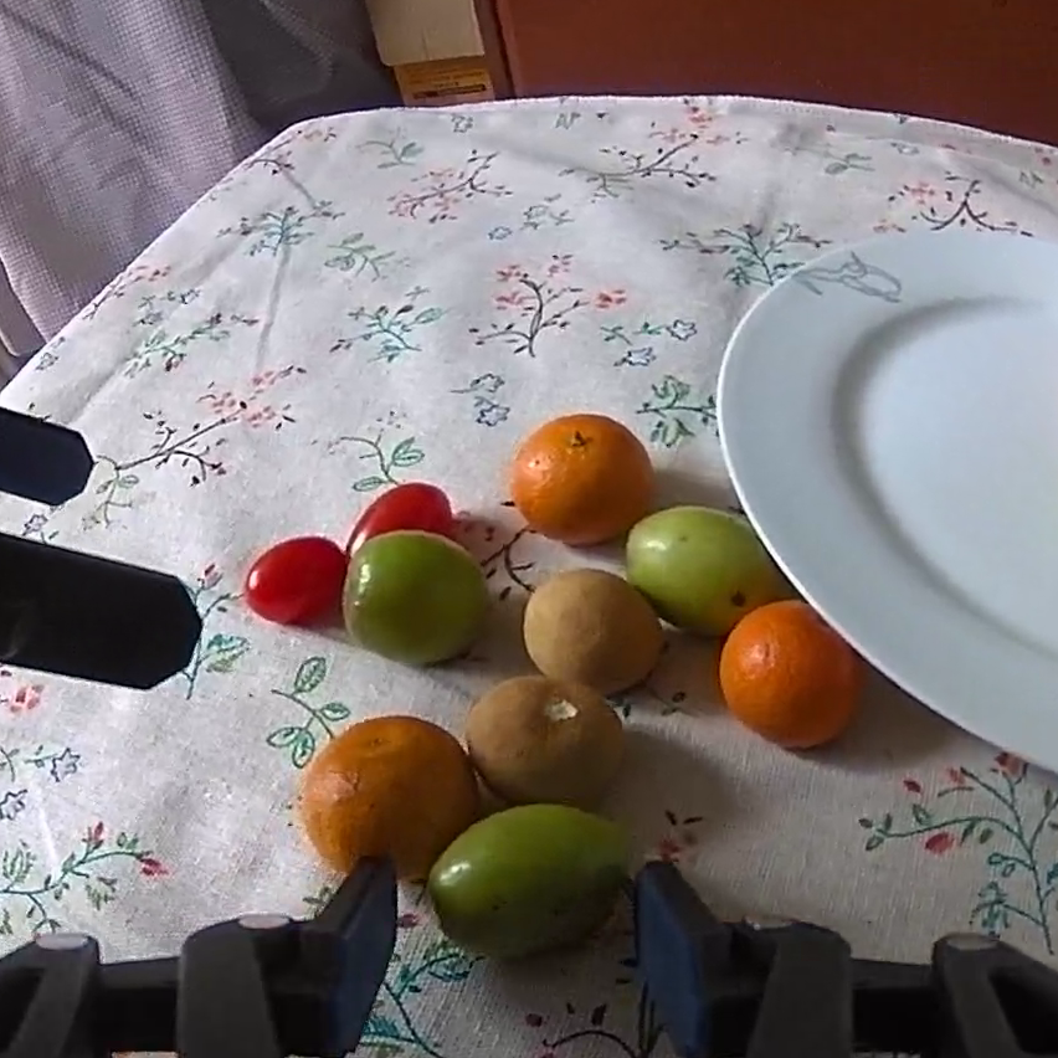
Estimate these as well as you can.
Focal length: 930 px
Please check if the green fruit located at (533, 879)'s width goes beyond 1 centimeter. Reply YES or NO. YES
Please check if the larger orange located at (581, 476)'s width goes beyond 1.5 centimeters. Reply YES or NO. YES
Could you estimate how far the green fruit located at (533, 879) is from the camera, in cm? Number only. 13.8
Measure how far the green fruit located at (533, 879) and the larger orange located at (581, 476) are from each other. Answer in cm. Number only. 10.6
